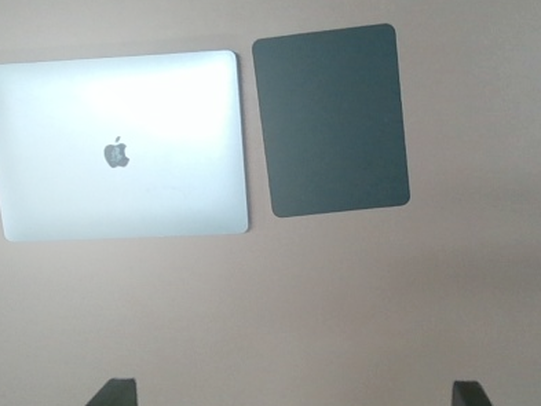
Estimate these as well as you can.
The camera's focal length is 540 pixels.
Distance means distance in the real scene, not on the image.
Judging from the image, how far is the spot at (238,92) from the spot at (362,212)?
20.0 cm
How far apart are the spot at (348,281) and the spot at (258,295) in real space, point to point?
11.3 cm
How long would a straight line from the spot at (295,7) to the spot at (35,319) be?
50.3 cm
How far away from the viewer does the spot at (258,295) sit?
66.1 cm
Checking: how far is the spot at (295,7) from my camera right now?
60.3 cm
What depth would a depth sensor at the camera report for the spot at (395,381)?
65.3 cm
